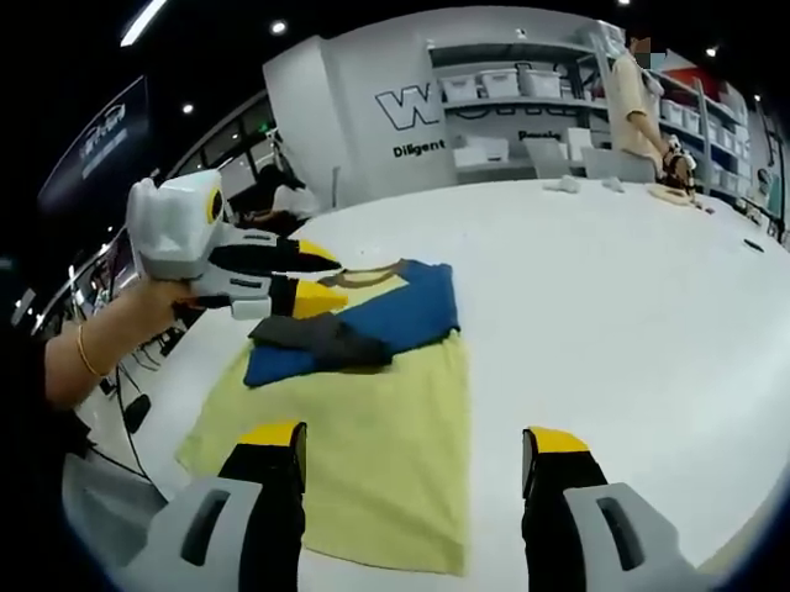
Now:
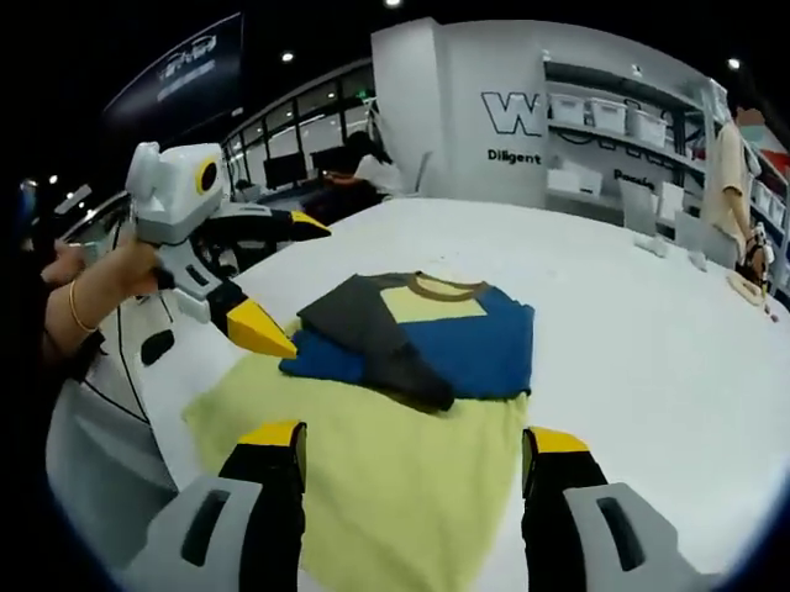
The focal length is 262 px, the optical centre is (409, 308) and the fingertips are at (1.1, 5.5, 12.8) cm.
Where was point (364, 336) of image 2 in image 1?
[308, 333]
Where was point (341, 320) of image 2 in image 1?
[286, 328]
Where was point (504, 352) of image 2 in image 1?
[429, 305]
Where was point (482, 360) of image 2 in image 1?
[411, 318]
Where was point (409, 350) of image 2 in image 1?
[348, 331]
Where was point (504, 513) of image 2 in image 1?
[470, 436]
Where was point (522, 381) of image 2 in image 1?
[450, 321]
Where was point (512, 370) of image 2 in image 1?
[439, 315]
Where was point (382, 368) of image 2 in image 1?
[328, 352]
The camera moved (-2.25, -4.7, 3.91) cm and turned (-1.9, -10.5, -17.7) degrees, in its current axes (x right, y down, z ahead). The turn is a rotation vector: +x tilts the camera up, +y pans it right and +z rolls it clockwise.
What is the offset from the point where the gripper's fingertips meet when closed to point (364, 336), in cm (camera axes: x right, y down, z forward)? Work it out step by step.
Match in image 1: (308, 333)
Lens distortion: small
Without the rotation = (308, 333) rotated by (1.9, 10.5, 17.7) degrees = (358, 300)
Parallax in y = 300 − 336 = -36 px
Pixels from centre = 300 − 308 = -8 px
Depth = (focal length × move down − pixels from centre × move ahead) ÷ parallax = (262 × (-4.7) − (-8) × 3.91) ÷ (-36) = (-1231.4 − (-31.28)) ÷ (-36) = -1200.12 ÷ (-36) = 33.3 cm
Right of the camera = (x − centre x) × depth ÷ focal length = (364 − 409) × 33.3 ÷ 262 = -5.7 cm
Down from the camera = (y − centre y) × depth ÷ focal length = (336 − 308) × 33.3 ÷ 262 = 3.6 cm
Offset = (right, down, depth) − fingertips = (-5.7, 3.6, 33.3) − (1.1, 5.5, 12.8) = (-6.8, -1.9, 20.5) cm
Would the fingertips close on that exact spot? no
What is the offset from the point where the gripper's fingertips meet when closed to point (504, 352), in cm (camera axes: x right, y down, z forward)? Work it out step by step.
Match in image 1: (429, 305)
Lens distortion: small
Without the rotation = (429, 305) rotated by (1.9, 10.5, 17.7) degrees = (479, 310)
Parallax in y = 310 − 352 = -42 px
Pixels from centre = 310 − 308 = 2 px
Depth = (focal length × move down − pixels from centre × move ahead) ÷ parallax = (262 × (-4.7) − 2 × 3.91) ÷ (-42) = (-1231.4 − 7.82) ÷ (-42) = -1239.22 ÷ (-42) = 29.5 cm
Right of the camera ≈ 11.3 cm
Down from the camera ≈ 5.2 cm
Offset = (right, down, depth) − fingertips = (11.3, 5.2, 29.5) − (1.1, 5.5, 12.8) = (10.2, -0.3, 16.7) cm
Would the fingertips close on that exact spot? no
